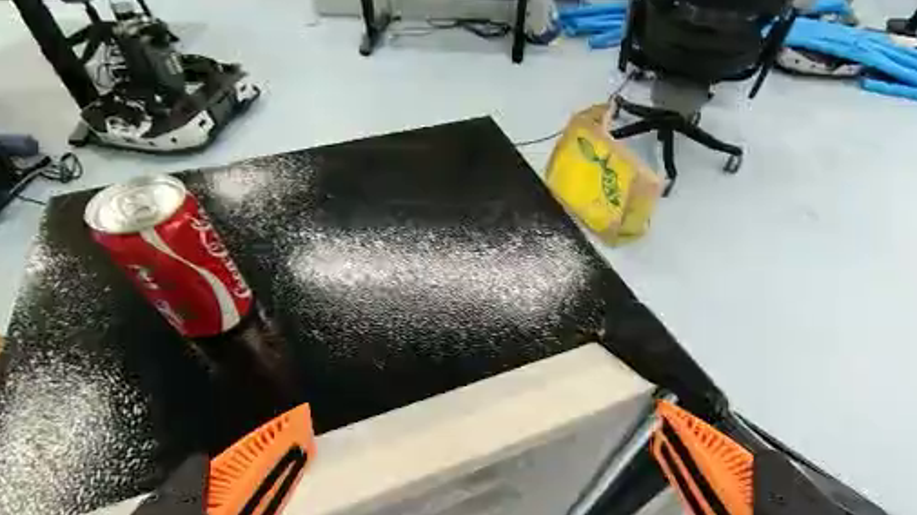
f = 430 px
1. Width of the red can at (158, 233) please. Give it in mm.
61 millimeters
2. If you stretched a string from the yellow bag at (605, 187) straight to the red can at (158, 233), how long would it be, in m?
1.488 meters
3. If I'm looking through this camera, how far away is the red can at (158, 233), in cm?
25.7 centimeters
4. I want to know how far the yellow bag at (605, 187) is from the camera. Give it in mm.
1538 millimeters
